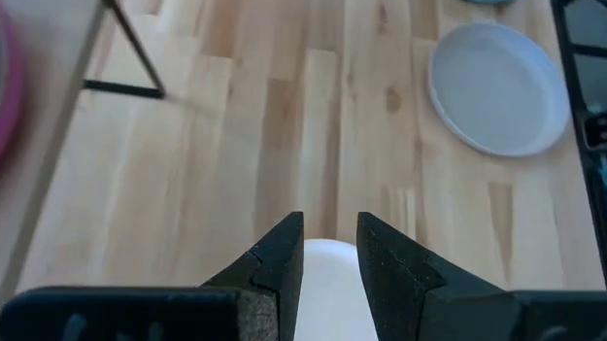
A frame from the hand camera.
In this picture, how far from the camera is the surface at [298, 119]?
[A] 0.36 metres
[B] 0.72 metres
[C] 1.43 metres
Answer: [A]
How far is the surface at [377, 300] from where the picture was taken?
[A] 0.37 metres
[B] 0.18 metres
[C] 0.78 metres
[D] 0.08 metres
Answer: [D]
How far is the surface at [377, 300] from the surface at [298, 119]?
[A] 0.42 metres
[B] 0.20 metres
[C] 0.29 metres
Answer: [C]
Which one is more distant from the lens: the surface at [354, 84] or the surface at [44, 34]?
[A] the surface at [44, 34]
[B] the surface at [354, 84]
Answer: [B]
